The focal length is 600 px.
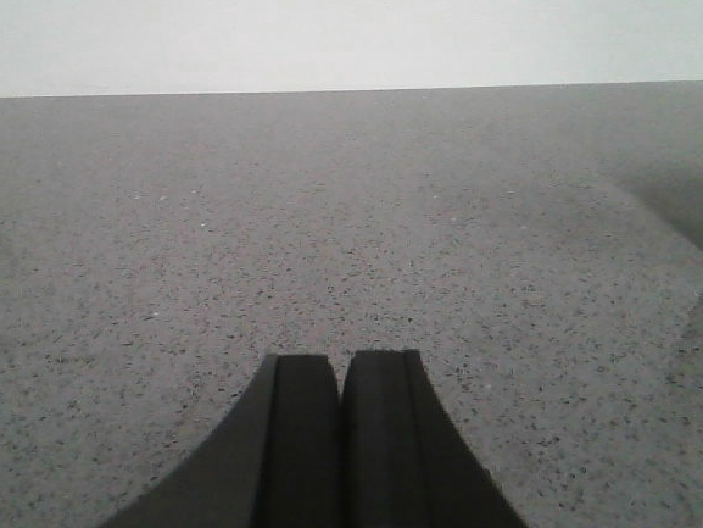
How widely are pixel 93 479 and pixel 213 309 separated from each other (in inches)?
3.99

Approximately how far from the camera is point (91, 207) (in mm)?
393

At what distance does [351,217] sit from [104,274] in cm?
15.1

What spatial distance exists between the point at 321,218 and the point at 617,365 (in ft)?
0.629

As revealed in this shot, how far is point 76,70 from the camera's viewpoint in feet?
2.029

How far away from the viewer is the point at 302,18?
0.611 metres

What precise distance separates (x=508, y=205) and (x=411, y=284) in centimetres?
12.2

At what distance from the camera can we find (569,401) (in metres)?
0.247

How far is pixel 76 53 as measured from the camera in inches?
23.99

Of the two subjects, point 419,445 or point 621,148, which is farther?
point 621,148

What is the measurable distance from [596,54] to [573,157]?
0.244 meters

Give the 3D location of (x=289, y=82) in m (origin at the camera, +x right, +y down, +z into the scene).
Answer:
(-0.067, -0.196, 0.642)

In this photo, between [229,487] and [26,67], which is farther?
[26,67]

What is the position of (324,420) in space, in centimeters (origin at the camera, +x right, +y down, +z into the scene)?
(-0.4, 2.4, 9.3)

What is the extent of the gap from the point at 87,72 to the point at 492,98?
42.2 cm

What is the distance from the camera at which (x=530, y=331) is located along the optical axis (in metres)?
0.286

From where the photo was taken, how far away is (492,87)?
2.165ft

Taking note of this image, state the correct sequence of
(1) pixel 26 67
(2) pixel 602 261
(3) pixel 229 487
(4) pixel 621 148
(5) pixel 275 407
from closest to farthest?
(3) pixel 229 487 → (5) pixel 275 407 → (2) pixel 602 261 → (4) pixel 621 148 → (1) pixel 26 67

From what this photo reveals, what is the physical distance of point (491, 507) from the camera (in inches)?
2.92

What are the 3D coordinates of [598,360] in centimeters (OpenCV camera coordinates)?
(10.8, 4.2, 26.9)

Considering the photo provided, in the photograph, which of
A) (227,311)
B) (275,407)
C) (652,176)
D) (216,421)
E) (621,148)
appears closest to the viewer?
(275,407)

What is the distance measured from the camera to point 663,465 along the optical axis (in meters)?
0.220

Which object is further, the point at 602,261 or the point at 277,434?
the point at 602,261
